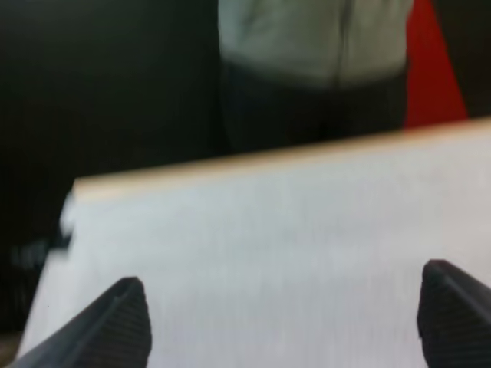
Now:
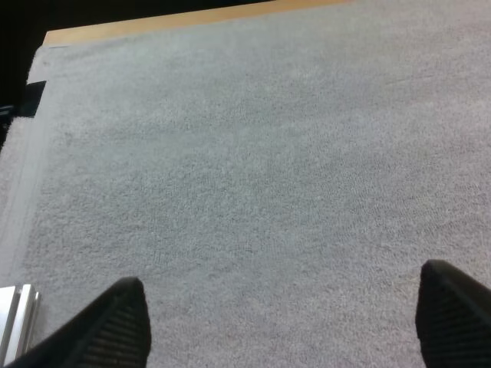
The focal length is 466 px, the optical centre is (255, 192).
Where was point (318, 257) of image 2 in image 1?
out of view
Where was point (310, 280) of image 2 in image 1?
out of view
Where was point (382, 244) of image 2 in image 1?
out of view
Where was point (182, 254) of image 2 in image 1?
out of view
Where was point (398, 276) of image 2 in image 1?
out of view
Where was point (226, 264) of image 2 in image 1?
out of view
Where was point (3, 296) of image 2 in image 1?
out of view
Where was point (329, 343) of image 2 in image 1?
out of view
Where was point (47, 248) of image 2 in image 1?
out of view
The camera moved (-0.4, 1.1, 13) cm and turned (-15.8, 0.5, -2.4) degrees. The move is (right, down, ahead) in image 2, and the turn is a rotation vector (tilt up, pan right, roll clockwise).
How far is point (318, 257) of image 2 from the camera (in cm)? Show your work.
Same point in image 1: out of view, so can't triangulate
Estimated depth ~ 36.5 cm
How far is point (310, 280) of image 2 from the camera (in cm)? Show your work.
Same point in image 1: out of view, so can't triangulate
Estimated depth ~ 35.0 cm
